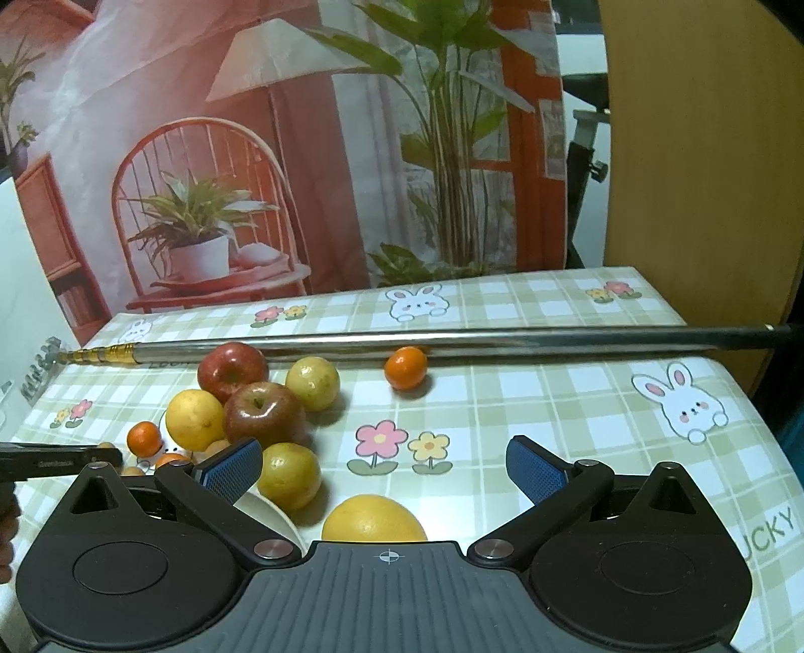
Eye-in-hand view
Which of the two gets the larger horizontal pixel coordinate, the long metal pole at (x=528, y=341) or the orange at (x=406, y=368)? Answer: The long metal pole.
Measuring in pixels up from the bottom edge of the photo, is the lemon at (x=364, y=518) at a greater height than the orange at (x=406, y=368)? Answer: No.
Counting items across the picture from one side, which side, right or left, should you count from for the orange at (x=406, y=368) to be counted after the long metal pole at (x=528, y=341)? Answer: Right.
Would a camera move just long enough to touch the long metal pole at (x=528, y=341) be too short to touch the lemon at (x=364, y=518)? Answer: No.
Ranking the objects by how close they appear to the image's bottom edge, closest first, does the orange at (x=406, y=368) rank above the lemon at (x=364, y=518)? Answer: No.
